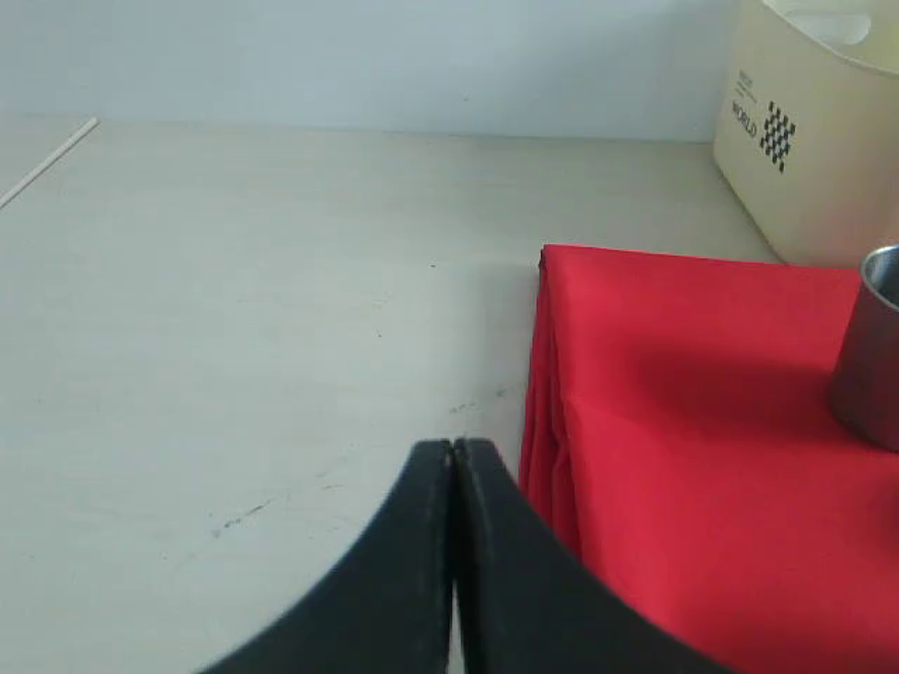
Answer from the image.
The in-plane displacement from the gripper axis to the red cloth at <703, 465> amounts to 11.7 cm right and 11.0 cm down.
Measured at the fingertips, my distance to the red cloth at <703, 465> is 23.7 cm.
